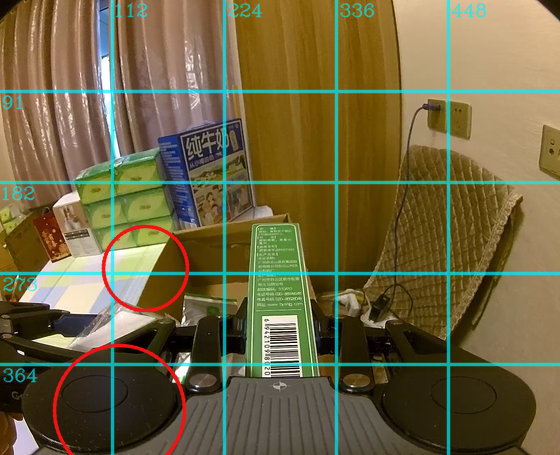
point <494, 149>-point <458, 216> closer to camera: Point <494, 149>
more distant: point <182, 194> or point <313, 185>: Point <313, 185>
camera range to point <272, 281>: 120 mm
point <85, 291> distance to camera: 511 mm
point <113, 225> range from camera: 619 mm
